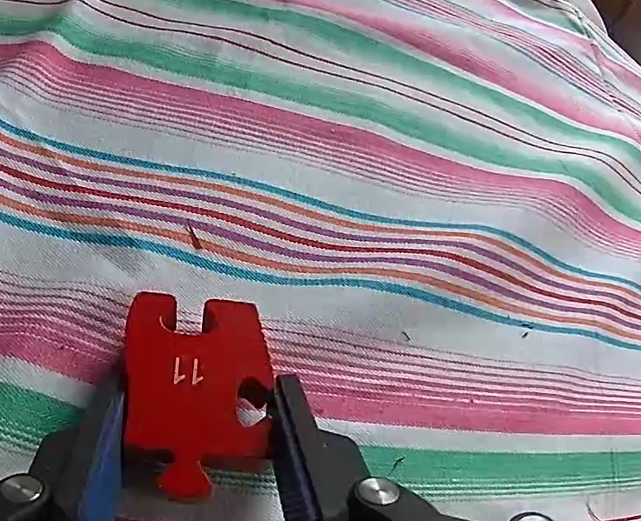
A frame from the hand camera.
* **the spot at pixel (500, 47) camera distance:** 283 millimeters
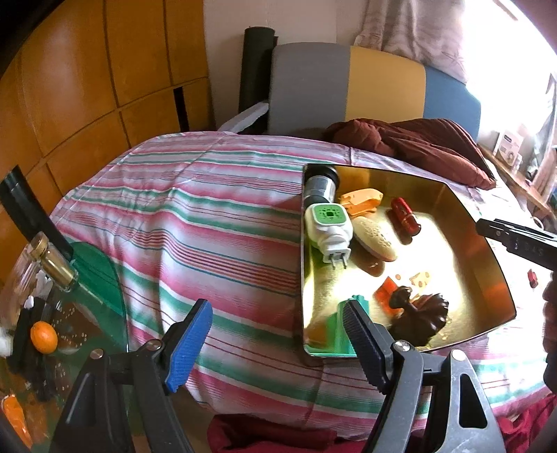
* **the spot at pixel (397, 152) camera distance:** 450 millimeters
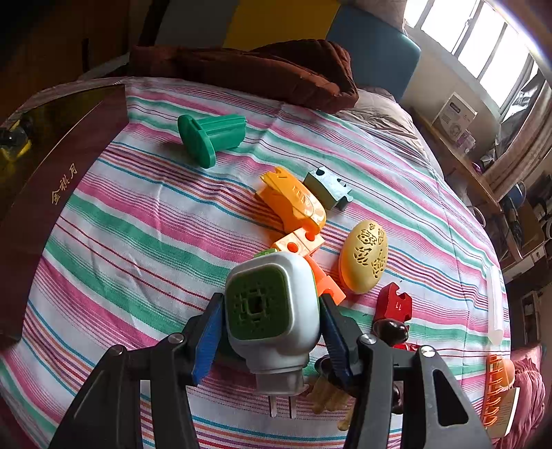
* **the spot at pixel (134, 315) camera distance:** 106 millimeters
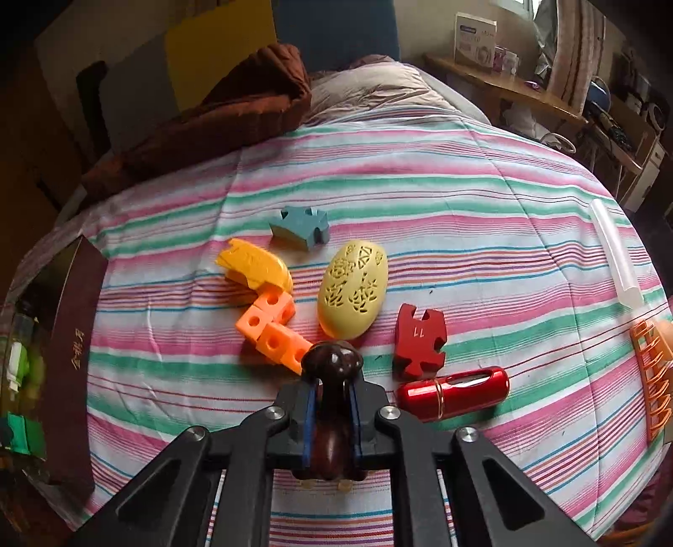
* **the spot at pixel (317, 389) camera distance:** 100 millimeters
